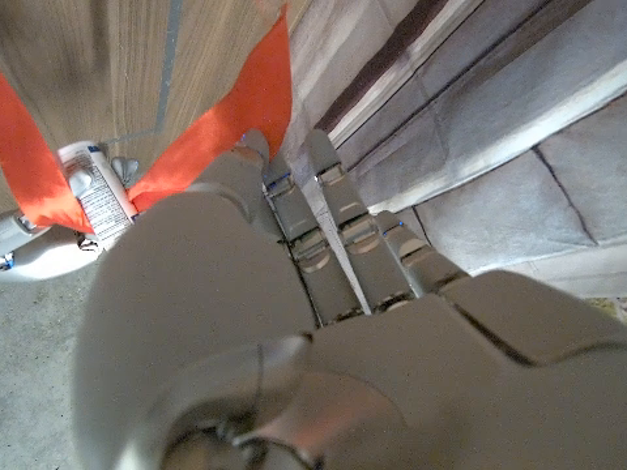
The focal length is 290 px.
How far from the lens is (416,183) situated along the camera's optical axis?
505 millimetres

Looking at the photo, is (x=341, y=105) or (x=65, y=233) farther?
(x=341, y=105)

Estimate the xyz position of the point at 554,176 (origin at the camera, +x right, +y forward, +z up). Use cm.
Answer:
(29.7, 38.1, 6.6)

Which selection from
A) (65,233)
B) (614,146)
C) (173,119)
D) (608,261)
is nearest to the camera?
(65,233)

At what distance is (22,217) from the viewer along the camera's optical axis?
24.9 cm

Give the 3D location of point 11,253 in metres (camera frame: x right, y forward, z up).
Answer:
(-0.286, 0.258, -0.017)

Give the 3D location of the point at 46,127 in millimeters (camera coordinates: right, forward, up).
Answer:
(-435, 452, 161)

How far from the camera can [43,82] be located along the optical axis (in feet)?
1.241

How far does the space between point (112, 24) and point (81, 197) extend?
0.248 meters

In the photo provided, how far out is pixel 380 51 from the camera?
1.585 ft

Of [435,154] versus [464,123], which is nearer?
[464,123]

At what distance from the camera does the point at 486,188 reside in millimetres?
427

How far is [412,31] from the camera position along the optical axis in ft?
1.434

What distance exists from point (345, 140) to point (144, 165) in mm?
553

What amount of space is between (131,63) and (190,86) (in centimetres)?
14.1

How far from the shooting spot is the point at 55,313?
2.154 ft

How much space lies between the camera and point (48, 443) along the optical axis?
60.7cm

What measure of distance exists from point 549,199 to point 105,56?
2.052 ft

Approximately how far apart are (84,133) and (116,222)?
0.383 meters

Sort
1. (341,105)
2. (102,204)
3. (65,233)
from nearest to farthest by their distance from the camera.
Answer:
(102,204) < (65,233) < (341,105)

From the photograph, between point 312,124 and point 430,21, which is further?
point 312,124

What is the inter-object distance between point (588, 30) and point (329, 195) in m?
0.348

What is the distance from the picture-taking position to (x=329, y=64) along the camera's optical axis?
0.564 m
